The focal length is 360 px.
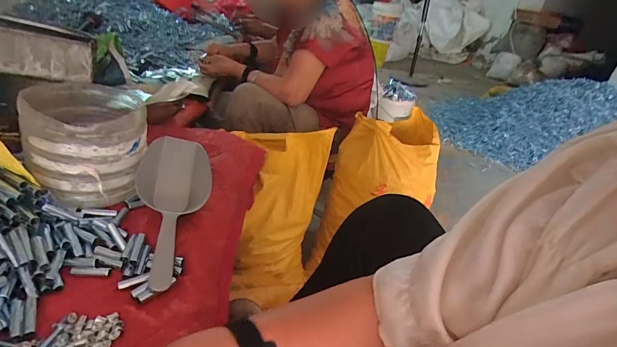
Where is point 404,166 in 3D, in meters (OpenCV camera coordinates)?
(0.239, -0.016, 0.889)

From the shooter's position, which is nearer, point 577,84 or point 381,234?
point 381,234

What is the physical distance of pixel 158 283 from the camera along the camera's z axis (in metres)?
0.43

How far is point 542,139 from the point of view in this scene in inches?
79.65

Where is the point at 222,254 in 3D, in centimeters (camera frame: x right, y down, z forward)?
(-12.8, 12.0, 53.1)

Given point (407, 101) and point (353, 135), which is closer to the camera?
point (353, 135)

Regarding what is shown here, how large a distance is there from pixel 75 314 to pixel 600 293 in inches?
18.36

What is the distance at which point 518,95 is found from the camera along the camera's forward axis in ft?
7.43

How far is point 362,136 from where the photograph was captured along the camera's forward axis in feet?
3.27

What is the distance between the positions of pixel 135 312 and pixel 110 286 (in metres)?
0.05

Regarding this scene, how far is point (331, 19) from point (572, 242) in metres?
0.91

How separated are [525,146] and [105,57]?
83.31 inches

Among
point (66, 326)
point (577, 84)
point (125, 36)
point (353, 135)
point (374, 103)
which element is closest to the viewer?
point (66, 326)

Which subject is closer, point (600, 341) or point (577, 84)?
point (600, 341)

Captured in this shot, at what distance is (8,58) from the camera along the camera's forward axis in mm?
563

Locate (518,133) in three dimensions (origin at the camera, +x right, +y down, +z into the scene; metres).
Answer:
(1.224, -0.234, 2.091)

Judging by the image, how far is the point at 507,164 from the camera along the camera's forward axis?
205.8cm

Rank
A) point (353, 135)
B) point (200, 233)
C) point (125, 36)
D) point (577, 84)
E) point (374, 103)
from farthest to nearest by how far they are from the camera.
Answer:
1. point (577, 84)
2. point (374, 103)
3. point (125, 36)
4. point (353, 135)
5. point (200, 233)

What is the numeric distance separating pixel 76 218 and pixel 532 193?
1.710 feet

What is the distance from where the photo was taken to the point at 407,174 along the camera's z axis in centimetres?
90.3

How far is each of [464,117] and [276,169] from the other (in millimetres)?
2044

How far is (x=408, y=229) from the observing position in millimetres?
528

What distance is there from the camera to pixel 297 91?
3.653 feet
